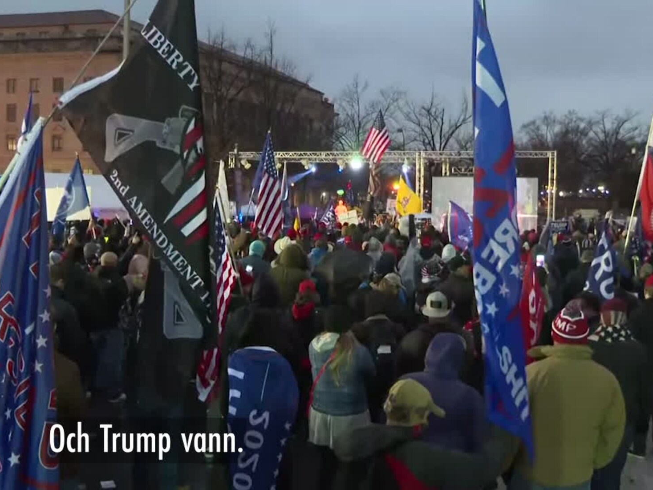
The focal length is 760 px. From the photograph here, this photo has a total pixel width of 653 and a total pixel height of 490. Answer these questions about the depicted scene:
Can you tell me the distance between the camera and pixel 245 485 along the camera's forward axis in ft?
17.4

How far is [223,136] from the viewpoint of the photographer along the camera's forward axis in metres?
42.6

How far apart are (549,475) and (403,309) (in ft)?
9.40

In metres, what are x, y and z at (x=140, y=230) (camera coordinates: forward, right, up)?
(3.66, -0.89, 0.07)

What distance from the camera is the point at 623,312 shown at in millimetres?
5896

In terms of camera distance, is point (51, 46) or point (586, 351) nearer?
point (586, 351)

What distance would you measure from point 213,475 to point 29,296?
291 centimetres

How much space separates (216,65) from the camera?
4589cm

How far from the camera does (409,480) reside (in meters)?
3.59

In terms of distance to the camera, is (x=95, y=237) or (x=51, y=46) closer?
(x=95, y=237)

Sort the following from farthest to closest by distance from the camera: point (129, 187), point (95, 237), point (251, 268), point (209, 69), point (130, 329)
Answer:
point (209, 69)
point (95, 237)
point (251, 268)
point (130, 329)
point (129, 187)

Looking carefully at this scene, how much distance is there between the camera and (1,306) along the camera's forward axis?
11.8ft

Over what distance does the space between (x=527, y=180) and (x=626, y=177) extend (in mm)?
11289

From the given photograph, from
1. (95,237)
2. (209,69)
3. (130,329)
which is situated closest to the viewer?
(130,329)

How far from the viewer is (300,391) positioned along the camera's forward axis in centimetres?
641

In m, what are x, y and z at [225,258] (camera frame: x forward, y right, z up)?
(7.56, -0.99, -0.13)

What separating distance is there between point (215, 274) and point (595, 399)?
2293 millimetres

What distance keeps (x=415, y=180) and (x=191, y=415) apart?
2627 centimetres

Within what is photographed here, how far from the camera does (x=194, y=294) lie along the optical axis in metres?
3.76

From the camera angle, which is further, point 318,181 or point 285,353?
point 318,181

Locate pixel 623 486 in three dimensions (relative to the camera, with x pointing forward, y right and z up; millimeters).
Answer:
(6609, 2599, -2111)

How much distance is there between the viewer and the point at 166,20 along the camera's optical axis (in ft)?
12.5

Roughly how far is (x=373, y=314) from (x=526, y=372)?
2.42 metres
